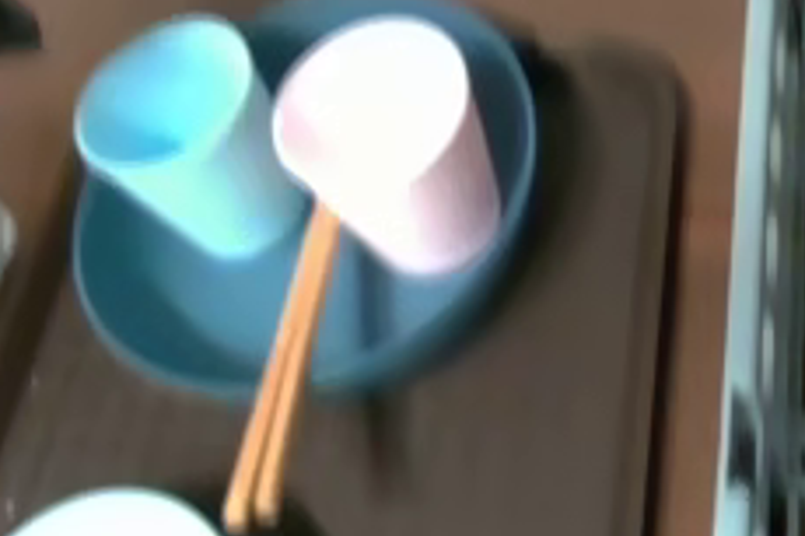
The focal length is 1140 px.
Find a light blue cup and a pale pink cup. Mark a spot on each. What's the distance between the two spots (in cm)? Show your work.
Light blue cup: pixel (169, 117), depth ≈ 47.7 cm
Pale pink cup: pixel (379, 134), depth ≈ 43.1 cm
Gap in the image plane ≈ 9.6 cm
Depth gap = 47.7 − 43.1 = 4.6 cm
Total distance = √(gap in the image plane² + depth gap²) = √(9.6² + 4.6²) = 10.6 cm
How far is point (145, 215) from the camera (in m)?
0.508
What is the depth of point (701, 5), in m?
0.529
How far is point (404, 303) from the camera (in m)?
0.475
